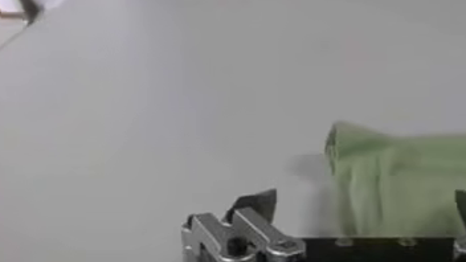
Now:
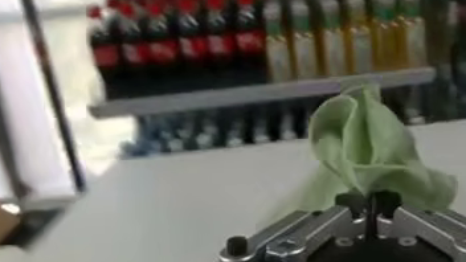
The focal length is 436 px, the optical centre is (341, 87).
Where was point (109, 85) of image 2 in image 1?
out of view
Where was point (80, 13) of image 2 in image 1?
out of view
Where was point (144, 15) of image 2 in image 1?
out of view
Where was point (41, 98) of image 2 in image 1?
out of view
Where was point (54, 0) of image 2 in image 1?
out of view
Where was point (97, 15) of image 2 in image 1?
out of view
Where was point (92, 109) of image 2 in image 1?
out of view
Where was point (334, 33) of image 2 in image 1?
out of view
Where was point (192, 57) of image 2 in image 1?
out of view
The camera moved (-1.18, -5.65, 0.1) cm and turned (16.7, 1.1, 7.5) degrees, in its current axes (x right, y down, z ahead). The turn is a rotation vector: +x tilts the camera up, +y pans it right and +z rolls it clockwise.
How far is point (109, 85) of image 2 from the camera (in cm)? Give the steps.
Same point in image 1: out of view, so can't triangulate
Depth ≈ 110.5 cm
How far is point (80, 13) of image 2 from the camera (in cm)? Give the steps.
Same point in image 1: out of view, so can't triangulate
Depth ≈ 161.7 cm
